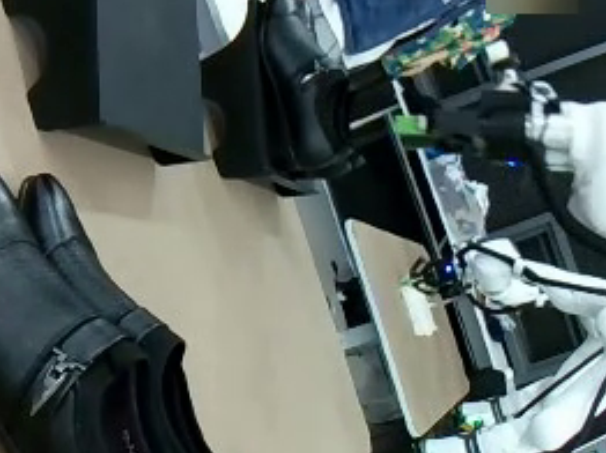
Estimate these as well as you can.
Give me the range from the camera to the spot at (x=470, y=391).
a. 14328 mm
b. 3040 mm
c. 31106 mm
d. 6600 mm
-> b.
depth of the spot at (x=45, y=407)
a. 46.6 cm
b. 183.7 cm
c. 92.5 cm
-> a.
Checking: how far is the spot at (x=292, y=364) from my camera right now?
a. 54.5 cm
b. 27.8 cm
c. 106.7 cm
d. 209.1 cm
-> c.
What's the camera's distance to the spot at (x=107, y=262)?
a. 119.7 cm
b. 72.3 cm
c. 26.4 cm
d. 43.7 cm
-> b.
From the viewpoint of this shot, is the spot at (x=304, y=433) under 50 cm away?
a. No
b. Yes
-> a.
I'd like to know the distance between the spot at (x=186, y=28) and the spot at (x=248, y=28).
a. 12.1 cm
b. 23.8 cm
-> b.
